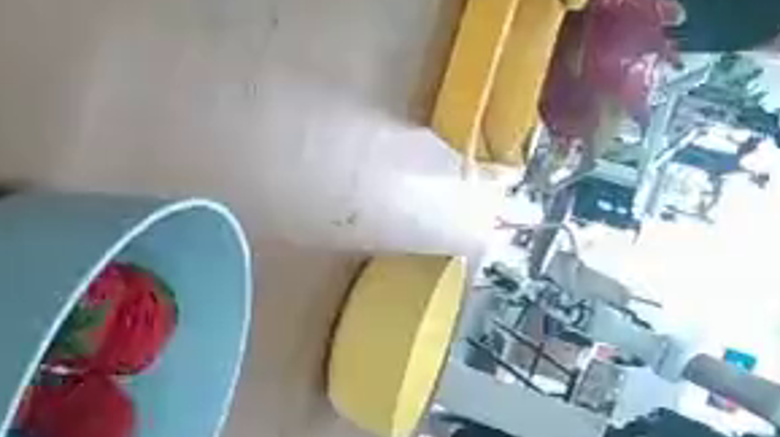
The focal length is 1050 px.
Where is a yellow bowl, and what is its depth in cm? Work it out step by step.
Location: (406, 300)
Endpoints: (359, 425), (423, 256)
Apparent span = √((423 - 359)² + (425 - 256)²) = 181 px
Physical span ≈ 10.0 cm
Distance = focal length · physical span / apparent span = 1050 · 10.0 / 181 = 58.0 cm
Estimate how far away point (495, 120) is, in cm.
69.2
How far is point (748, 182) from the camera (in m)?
6.23
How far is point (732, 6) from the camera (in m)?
1.15
